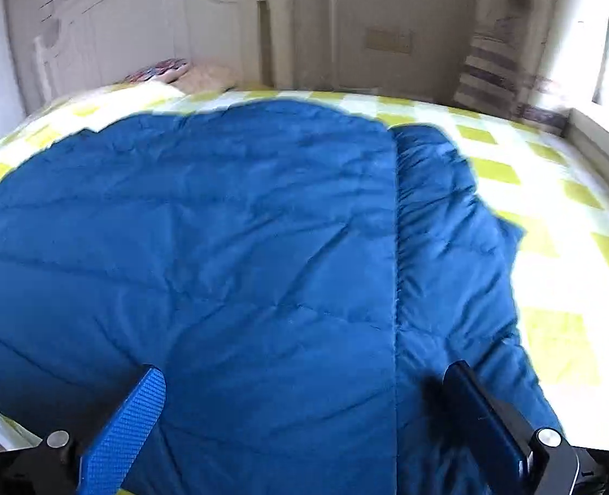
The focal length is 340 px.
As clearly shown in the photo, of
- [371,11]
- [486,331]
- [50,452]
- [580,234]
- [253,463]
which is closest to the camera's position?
[50,452]

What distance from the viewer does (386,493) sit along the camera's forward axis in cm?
9.0

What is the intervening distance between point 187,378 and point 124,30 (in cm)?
165.7

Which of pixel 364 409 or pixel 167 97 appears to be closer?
pixel 364 409

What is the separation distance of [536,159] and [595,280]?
0.24 metres

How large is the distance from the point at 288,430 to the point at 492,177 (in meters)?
0.34

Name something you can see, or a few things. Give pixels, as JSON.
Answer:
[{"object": "yellow-and-white checked cover", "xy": [604, 296]}, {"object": "large blue quilted coat", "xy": [206, 263]}]

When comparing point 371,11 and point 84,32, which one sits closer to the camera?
point 371,11

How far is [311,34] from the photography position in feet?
3.54

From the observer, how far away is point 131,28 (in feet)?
3.71

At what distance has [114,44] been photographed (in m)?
1.19

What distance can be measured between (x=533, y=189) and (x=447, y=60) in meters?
0.97

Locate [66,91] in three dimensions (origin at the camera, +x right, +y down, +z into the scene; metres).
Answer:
(-1.322, -0.910, 1.390)

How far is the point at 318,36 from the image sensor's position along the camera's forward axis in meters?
1.08

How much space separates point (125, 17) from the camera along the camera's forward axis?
1.09 m

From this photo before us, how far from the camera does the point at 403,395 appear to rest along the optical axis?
0.12 m

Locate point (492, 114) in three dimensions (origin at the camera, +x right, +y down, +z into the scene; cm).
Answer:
(52.5, -38.8, 79.3)

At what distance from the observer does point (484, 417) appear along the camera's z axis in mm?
78
